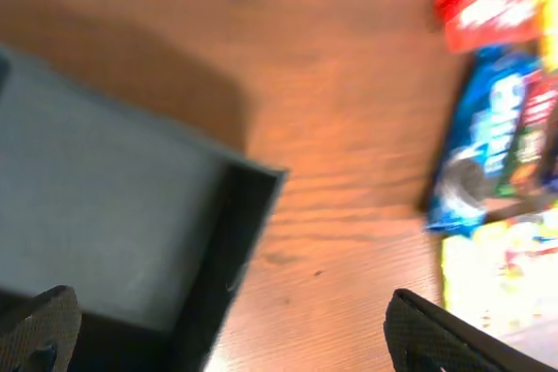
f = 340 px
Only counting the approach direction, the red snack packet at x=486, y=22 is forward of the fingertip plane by 27 cm.
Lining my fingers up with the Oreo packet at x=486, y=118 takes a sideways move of 24 cm right.
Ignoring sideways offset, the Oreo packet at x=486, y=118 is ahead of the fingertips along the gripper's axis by 24 cm.
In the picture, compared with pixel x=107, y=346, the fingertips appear higher.
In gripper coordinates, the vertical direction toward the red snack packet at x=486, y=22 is up.
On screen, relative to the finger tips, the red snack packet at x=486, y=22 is higher.
